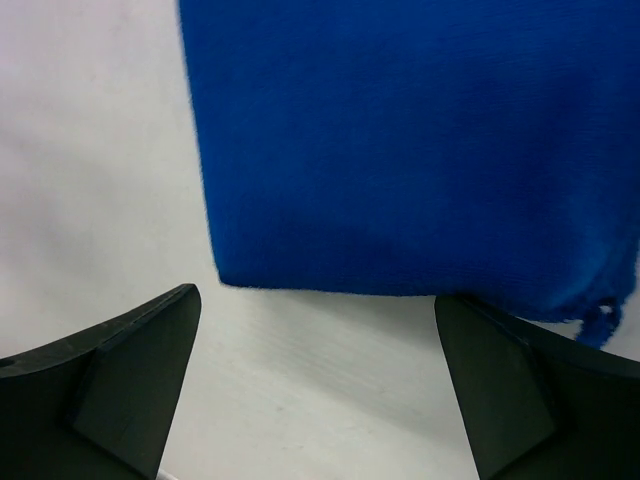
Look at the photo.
Prompt: The blue towel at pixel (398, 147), relative to the gripper: left side or right side?
Response: right

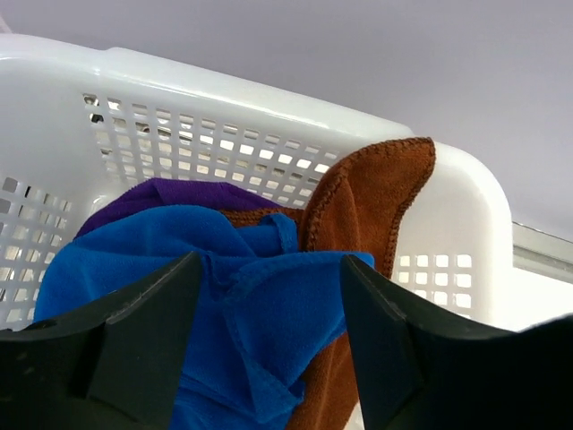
Prompt: The brown towel at pixel (349, 219), relative to the gripper: left side or right side?
Response: right

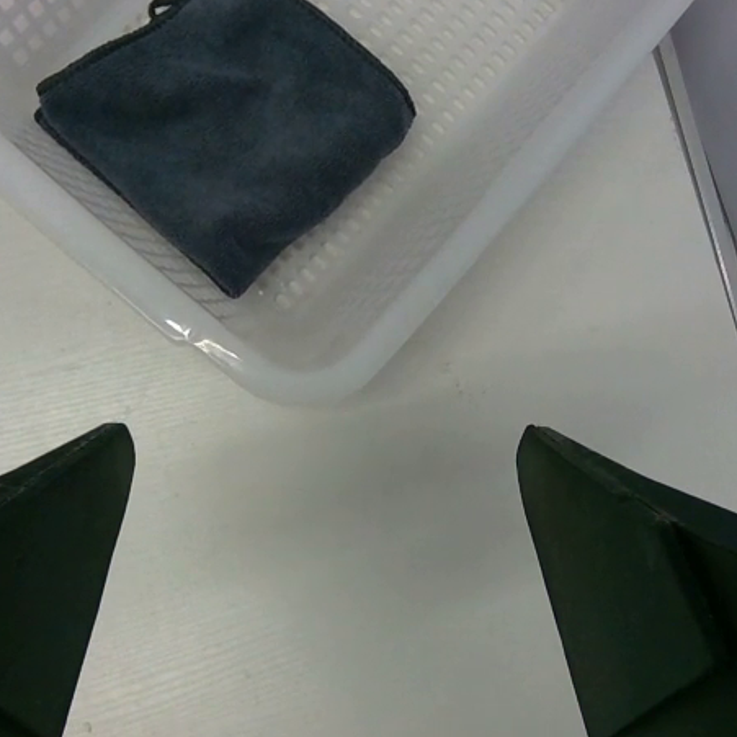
Prompt: The basket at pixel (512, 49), relative to the gripper: left side or right side?
Response: right

